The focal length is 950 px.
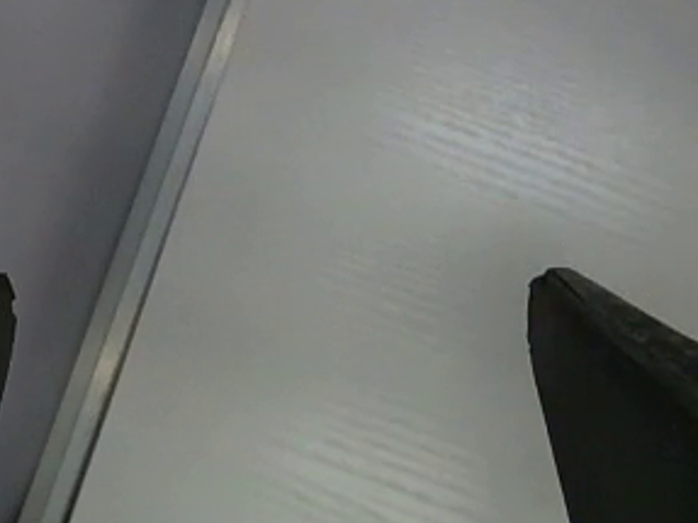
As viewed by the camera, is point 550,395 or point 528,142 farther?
point 528,142

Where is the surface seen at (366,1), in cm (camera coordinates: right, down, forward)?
(0.6, -9.8, 35.2)

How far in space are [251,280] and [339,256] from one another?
0.116ft

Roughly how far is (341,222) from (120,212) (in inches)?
3.53

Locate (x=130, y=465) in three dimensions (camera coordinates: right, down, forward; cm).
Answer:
(-8.5, 7.9, 37.5)

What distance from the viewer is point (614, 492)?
0.373 ft

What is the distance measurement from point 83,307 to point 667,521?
312mm

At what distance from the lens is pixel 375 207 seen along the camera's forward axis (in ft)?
1.161

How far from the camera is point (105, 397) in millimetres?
383

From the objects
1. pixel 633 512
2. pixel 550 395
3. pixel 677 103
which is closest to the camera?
pixel 633 512

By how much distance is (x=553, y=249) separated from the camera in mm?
343

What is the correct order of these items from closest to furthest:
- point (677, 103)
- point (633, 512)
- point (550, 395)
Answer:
1. point (633, 512)
2. point (550, 395)
3. point (677, 103)

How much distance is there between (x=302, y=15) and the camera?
14.06 inches

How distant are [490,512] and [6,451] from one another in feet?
0.628

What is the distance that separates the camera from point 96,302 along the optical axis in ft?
1.243

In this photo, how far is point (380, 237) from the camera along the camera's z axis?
35.4 cm

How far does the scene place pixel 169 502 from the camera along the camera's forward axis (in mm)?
373

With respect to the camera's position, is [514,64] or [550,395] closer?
[550,395]

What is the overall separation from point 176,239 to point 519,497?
0.158m

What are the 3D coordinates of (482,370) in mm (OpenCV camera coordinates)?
(48, 39, 349)

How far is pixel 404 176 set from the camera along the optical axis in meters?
0.352

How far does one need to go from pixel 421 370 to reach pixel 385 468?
0.126 feet
